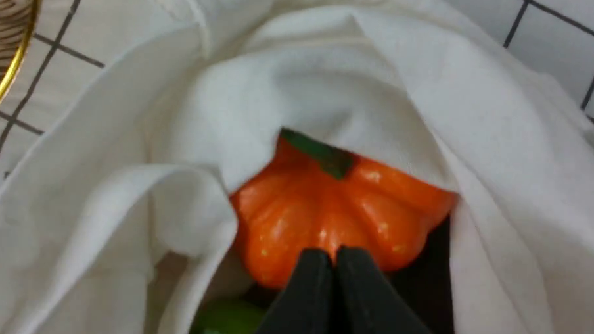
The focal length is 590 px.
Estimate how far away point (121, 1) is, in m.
0.267
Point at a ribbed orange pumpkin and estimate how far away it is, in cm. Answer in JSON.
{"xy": [326, 199], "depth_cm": 20.2}
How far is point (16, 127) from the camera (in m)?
0.261
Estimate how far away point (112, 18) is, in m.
0.266
